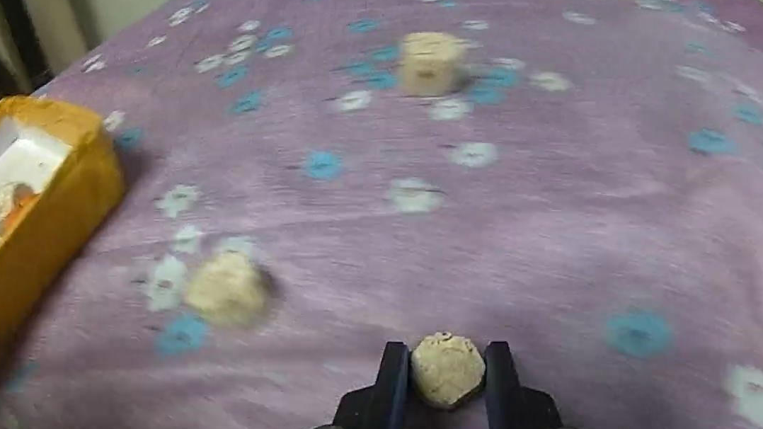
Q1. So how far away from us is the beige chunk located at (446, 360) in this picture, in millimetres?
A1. 115

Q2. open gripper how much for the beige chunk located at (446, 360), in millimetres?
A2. 20

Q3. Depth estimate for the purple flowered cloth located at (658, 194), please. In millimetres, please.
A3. 177

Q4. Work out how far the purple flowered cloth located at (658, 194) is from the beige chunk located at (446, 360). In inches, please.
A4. 5.0

